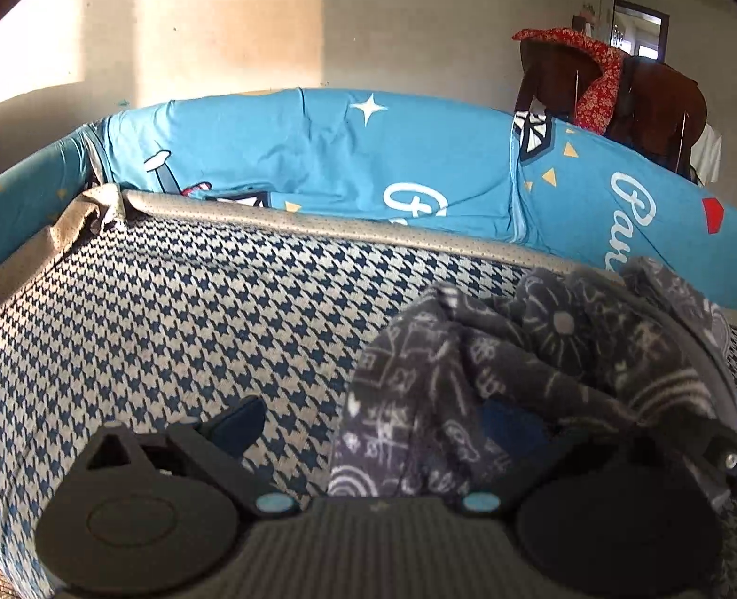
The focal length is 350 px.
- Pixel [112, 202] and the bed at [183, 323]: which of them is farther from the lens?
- pixel [112, 202]
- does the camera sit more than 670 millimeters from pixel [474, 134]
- no
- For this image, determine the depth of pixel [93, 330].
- roughly 284 millimeters
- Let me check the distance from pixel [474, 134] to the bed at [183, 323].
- roughly 383 millimeters
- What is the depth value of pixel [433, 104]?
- roughly 379 millimeters
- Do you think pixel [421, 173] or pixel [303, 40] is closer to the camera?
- pixel [421, 173]
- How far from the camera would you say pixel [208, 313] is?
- roughly 316 millimeters
